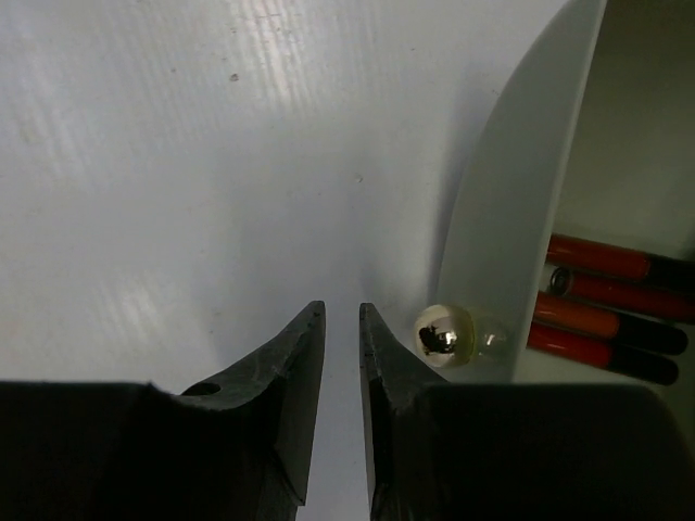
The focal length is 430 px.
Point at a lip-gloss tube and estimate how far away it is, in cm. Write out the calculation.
Position in the image: (619, 328)
Opposite edges: (607, 340), (614, 312)
Size in pixels = √((614 − 607)² + (340 − 312)²) = 29 px
Real size ≈ 1.3 cm
Distance = focal length × real size / size in pixels = 430 × 1.3 / 29 = 19.3 cm
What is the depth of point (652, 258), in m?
0.181
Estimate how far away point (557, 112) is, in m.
0.102
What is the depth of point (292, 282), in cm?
19.2
